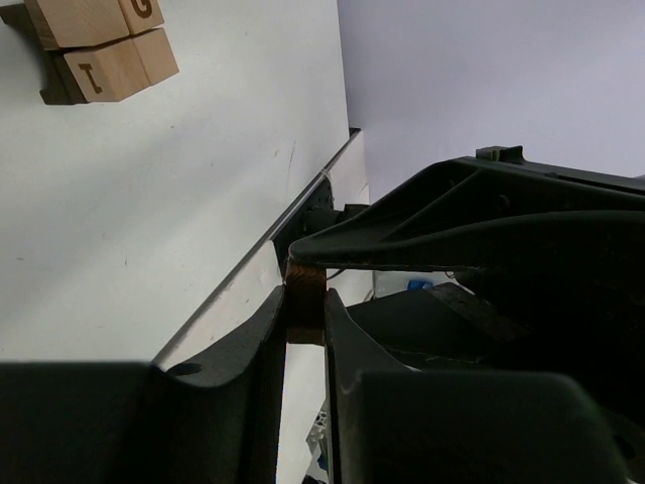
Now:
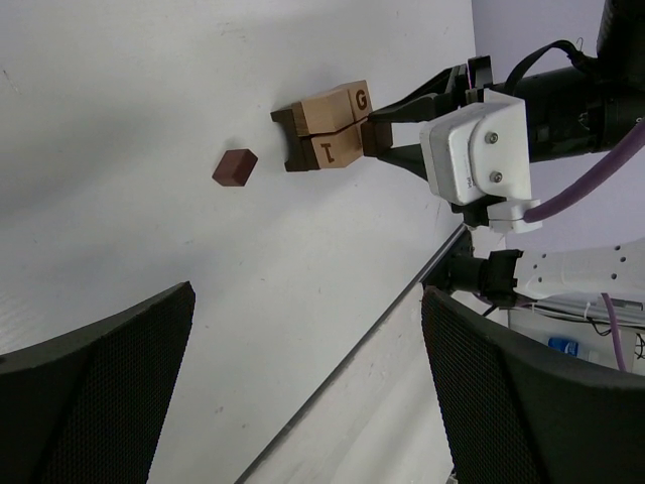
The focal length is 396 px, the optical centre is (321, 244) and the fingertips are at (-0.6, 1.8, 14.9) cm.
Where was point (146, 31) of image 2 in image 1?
out of view
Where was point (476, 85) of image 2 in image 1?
out of view
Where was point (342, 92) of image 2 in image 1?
out of view
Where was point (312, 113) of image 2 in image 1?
[54, 13]
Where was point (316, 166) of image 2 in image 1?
[82, 98]
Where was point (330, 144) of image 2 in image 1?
[90, 65]
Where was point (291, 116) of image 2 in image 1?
[27, 15]
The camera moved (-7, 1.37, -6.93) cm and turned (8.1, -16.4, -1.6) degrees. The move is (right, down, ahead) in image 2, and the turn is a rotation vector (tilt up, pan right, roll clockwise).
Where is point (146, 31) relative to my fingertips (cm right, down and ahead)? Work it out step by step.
In image 1: out of view, so can't triangulate
Depth ≈ 28.1 cm
Right of the camera ≈ -12.6 cm
Down from the camera ≈ -15.3 cm
From the fingertips = (right, down, depth) − fingertips = (-12.6, -15.3, 28.1) − (-0.6, 1.8, 14.9) = (-12.0, -17.1, 13.2) cm
Is that point where the fingertips would close? no
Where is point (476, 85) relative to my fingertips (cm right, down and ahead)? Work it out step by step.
In image 1: out of view, so can't triangulate
Depth ≈ 24.7 cm
Right of the camera ≈ 9.8 cm
Down from the camera ≈ -10.1 cm
From the fingertips = (right, down, depth) − fingertips = (9.8, -10.1, 24.7) − (-0.6, 1.8, 14.9) = (10.4, -11.9, 9.8) cm
Is that point where the fingertips would close? no
